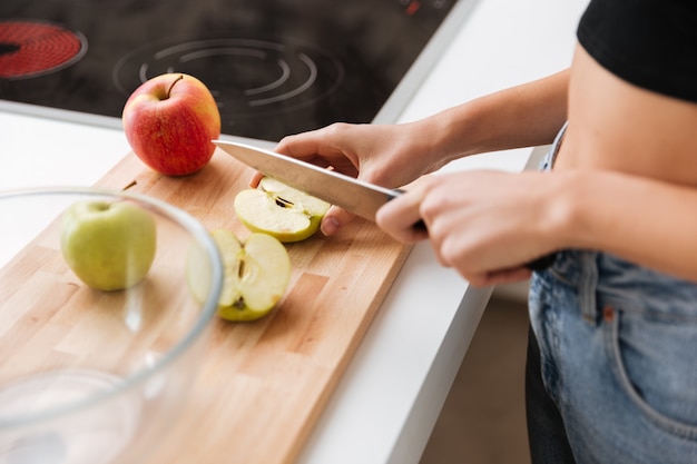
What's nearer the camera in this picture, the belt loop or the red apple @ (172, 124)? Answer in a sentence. Comparing the belt loop with the red apple @ (172, 124), the nearer to the camera is the belt loop.
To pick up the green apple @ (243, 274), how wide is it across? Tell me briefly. The green apple @ (243, 274) has a width of 74 millimeters.
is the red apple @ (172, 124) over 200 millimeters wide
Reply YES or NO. NO
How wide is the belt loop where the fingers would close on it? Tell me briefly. For the belt loop, the width is 13 millimeters.
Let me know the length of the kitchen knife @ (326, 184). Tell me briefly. The estimated length of the kitchen knife @ (326, 184) is 269 millimeters.
